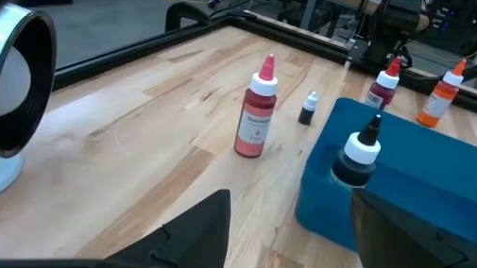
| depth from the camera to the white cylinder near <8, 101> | 213mm |
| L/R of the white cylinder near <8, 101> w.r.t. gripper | Left |
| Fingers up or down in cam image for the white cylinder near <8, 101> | Up |
